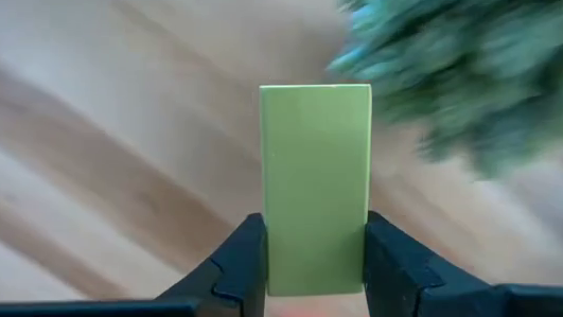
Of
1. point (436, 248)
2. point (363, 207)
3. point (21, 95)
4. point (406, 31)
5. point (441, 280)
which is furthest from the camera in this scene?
point (436, 248)

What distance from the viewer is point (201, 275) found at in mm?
67

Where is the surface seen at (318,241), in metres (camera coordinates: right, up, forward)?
(0.010, -0.023, 0.094)

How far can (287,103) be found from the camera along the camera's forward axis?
0.296ft

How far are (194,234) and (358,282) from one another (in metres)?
0.145

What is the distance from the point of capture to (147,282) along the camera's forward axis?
21.3cm

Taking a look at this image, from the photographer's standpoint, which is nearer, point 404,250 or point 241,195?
point 404,250

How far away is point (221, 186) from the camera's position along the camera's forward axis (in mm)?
221

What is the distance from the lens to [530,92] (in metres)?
0.149

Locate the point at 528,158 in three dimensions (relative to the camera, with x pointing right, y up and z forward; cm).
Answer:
(11.5, 0.0, 16.1)

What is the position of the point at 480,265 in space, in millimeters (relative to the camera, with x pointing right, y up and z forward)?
(148, -80, 253)

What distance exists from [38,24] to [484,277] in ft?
1.126

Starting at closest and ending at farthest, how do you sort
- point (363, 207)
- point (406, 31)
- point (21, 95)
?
1. point (363, 207)
2. point (406, 31)
3. point (21, 95)

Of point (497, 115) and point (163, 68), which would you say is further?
point (163, 68)

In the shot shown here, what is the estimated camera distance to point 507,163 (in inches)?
6.12

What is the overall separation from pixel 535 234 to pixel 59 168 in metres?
0.337

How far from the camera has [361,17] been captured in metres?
0.141

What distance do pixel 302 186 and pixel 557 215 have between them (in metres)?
0.272

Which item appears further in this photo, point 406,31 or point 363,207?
point 406,31

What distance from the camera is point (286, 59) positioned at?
229 millimetres

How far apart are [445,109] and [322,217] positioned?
3.15 inches

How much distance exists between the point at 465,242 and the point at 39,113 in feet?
0.975

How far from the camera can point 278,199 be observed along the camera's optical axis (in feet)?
0.304
